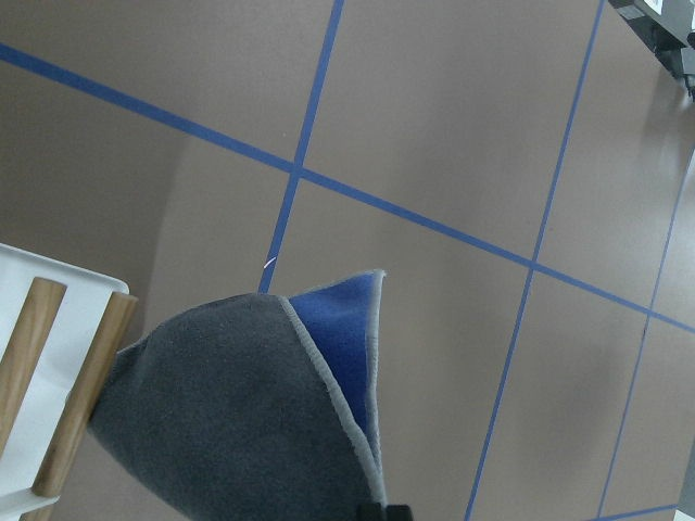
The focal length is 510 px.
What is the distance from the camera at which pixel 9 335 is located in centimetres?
34.4

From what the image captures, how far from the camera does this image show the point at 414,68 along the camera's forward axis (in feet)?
1.733

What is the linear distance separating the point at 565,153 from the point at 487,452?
0.429 meters

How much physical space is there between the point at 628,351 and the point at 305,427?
0.894 m

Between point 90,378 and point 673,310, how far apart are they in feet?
3.530

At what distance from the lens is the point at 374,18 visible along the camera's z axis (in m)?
0.489

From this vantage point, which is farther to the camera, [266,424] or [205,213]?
[205,213]

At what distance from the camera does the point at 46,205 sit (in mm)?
349

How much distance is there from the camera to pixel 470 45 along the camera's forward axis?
0.572 metres

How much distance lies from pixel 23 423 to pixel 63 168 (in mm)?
183

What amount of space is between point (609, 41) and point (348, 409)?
2.539 feet

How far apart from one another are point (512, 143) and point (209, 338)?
52.1cm

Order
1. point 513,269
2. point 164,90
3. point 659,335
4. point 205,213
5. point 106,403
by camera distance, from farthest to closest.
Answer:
point 659,335 → point 513,269 → point 205,213 → point 164,90 → point 106,403

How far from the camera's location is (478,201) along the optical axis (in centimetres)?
61.4

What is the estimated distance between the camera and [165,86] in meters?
0.385

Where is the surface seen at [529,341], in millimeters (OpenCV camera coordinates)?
(257, 111, 716)

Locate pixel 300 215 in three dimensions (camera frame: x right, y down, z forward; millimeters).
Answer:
(-44, -45, 470)

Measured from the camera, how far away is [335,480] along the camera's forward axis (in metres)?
0.169

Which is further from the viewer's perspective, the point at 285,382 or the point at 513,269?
the point at 513,269

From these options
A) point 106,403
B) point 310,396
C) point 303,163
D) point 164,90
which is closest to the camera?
point 310,396

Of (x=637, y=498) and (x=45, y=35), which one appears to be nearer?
(x=45, y=35)

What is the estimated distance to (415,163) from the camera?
21.48 inches

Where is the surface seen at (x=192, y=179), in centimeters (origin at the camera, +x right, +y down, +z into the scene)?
(-12.5, -6.8, 40.7)
